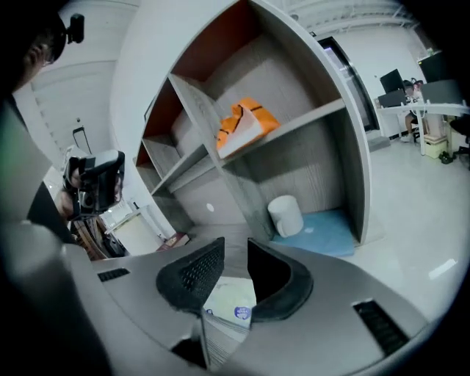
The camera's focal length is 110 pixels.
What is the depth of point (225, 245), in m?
0.401
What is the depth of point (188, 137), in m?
0.419
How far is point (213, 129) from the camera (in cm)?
25.4
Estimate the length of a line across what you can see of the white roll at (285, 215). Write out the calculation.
True size ≈ 7.9 cm
Opposite edges: (272, 221), (300, 210)
Size in the image = √((300 − 272)² + (221 − 210)²) = 30 px
